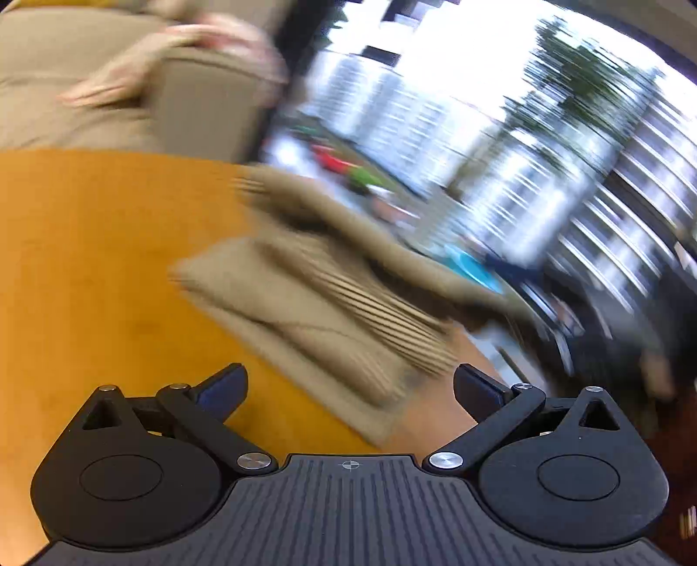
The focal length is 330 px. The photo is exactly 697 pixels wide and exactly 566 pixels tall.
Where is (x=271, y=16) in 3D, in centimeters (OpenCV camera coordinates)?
(-25.3, -88.7, 76.7)

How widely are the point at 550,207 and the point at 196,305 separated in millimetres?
2087

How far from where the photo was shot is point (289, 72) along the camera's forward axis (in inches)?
40.38

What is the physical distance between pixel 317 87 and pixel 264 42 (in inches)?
124.87

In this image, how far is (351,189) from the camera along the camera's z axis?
7.724 feet

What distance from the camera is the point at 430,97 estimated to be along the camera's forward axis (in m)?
2.29

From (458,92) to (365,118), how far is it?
40.13 inches

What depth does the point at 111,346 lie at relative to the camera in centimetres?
15.1

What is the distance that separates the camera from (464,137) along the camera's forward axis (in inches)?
85.16

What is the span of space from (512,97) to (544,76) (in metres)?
0.30

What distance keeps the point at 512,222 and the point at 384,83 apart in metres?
1.76

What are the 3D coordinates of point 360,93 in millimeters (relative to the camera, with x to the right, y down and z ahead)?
(117, -1918, 2826)

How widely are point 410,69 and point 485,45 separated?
769 mm

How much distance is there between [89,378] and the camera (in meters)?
0.13

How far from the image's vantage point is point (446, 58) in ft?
6.73

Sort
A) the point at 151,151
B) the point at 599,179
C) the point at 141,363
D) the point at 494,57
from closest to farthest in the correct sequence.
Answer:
the point at 141,363, the point at 151,151, the point at 599,179, the point at 494,57

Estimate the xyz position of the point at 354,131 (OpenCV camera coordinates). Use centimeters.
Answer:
(6.0, -153.6, 295.3)

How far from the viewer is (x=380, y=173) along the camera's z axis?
2621 mm

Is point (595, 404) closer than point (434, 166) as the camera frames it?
Yes

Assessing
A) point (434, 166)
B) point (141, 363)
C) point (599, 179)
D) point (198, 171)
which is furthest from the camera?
point (434, 166)

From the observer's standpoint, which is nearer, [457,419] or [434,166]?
[457,419]

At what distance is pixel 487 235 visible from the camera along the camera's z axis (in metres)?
2.08
